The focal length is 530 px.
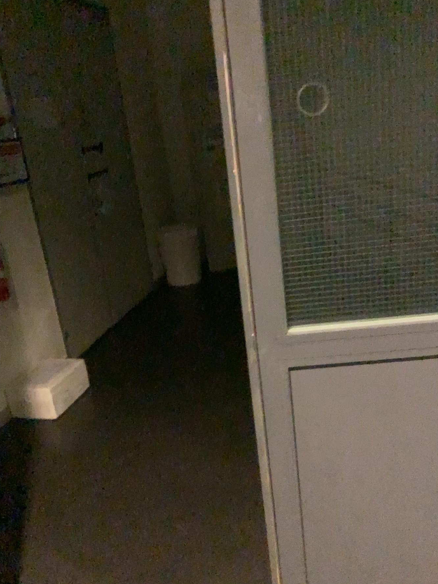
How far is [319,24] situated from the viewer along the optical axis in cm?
99

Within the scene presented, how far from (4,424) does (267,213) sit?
244 cm

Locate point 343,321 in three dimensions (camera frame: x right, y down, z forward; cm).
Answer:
(28, 7, 117)

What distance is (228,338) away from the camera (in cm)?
378

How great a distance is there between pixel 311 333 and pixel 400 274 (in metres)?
0.23

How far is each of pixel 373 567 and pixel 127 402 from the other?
1939 mm

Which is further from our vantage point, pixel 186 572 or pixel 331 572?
pixel 186 572

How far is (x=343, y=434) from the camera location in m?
1.24

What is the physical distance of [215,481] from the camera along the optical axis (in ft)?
7.58

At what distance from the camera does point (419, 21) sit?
38.5 inches

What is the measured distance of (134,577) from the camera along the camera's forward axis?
186 cm

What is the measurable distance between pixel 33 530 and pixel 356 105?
2027 mm

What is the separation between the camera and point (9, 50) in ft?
10.3

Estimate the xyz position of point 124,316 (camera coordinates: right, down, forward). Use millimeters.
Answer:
(-802, 211, 4493)

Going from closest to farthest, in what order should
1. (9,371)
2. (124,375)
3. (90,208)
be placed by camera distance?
(9,371)
(124,375)
(90,208)

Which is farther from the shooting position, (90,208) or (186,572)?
(90,208)

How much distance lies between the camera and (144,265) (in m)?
4.93

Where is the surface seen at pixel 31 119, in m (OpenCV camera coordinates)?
(-1.18, -1.09, 3.32)

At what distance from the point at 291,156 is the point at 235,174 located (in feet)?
0.40

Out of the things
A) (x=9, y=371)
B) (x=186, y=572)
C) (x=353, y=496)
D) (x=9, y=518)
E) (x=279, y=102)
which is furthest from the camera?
(x=9, y=371)

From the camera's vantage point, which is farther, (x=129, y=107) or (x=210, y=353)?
(x=129, y=107)

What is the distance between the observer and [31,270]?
325 cm

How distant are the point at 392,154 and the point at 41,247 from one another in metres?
2.73
